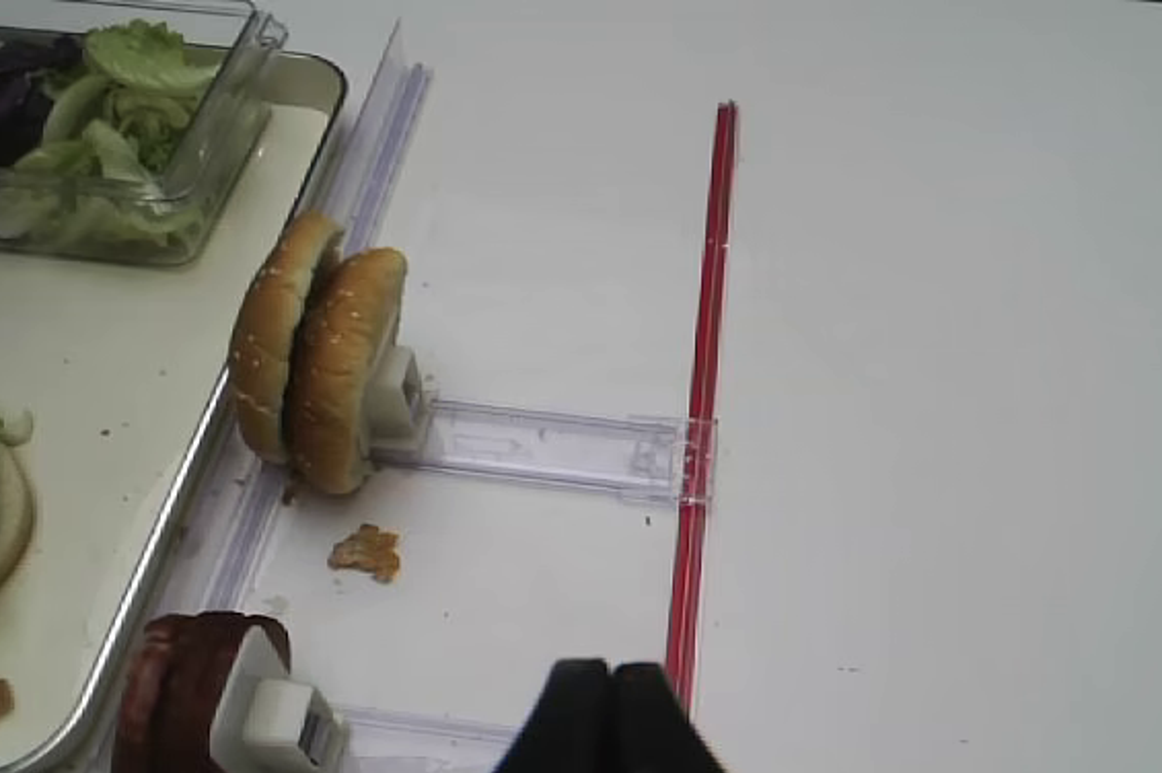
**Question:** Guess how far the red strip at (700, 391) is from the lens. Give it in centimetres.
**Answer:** ~34.0 centimetres

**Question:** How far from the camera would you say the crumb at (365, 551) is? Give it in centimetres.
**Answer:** ~30.1 centimetres

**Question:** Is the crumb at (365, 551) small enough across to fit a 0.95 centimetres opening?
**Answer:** no

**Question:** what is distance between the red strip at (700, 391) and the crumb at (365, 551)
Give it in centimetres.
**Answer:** ~12.2 centimetres

